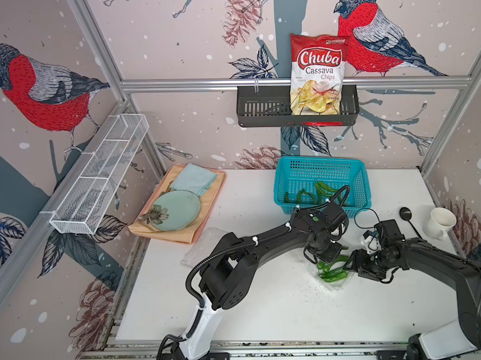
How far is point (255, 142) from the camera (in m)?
1.161
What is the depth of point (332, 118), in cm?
89.9
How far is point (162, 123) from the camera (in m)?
1.081
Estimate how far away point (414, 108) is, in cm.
104.6
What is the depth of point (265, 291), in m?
0.885
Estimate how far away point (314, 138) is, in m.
1.162
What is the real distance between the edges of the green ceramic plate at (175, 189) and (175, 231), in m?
0.192
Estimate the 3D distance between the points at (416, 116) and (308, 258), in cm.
72.6
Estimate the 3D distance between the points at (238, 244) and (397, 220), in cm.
75.2
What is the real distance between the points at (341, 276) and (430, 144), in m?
0.707
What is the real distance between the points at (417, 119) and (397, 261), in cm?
65.1
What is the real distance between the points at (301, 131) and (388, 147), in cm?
39.7
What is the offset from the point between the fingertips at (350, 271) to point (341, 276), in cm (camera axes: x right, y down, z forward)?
-3.4, 1.2, -1.8
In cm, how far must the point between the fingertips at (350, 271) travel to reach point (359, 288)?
6.0
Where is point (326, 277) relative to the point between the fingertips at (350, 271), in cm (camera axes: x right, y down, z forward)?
-8.0, 1.6, -0.9
